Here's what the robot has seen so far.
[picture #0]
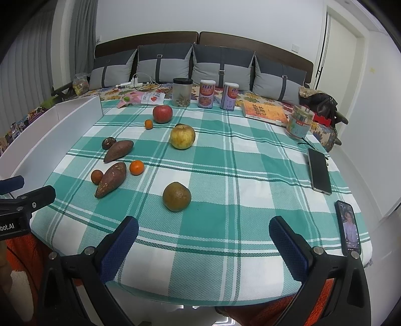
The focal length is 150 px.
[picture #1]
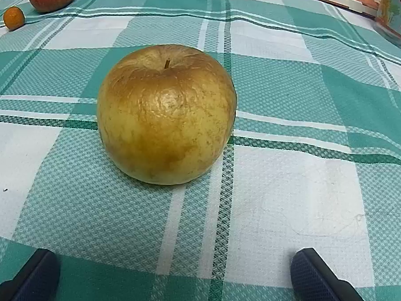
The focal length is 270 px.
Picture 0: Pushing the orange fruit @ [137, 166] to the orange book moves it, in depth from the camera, farther
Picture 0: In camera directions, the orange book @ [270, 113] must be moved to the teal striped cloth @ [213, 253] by 29.1 centimetres left, 38.9 centimetres down and 40.0 centimetres back.
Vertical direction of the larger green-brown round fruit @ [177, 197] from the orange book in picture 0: down
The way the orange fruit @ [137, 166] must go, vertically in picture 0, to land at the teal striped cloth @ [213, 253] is down.
